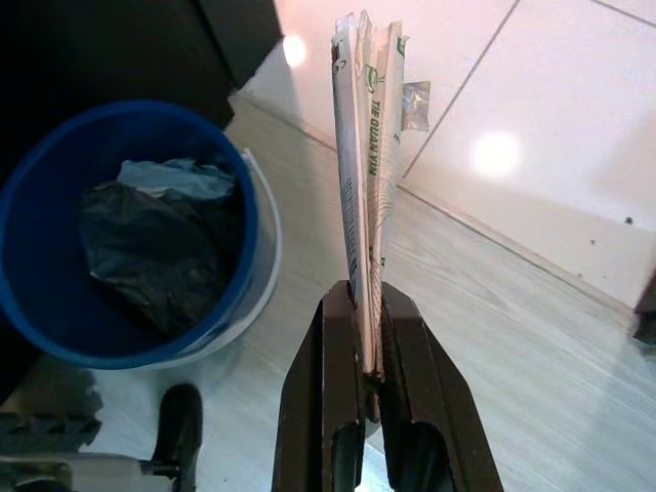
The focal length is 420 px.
What is the depth value of point x=613, y=341?
Answer: I'd say 634 mm.
What distance separates point x=554, y=165 from the camera?
Answer: 720 mm.
Point x=492, y=36 vs point x=545, y=400: how much deeper into the scene is the first?
Answer: Close to 190 mm.
Determine whether point x=457, y=194 is located at a distance greater than 340 mm from the camera.
Answer: yep
Point x=13, y=223 or point x=140, y=450, farther from camera?
Answer: Probably point x=140, y=450.
what's the real distance point x=554, y=165 to point x=492, y=36
Answer: The distance is about 295 mm.
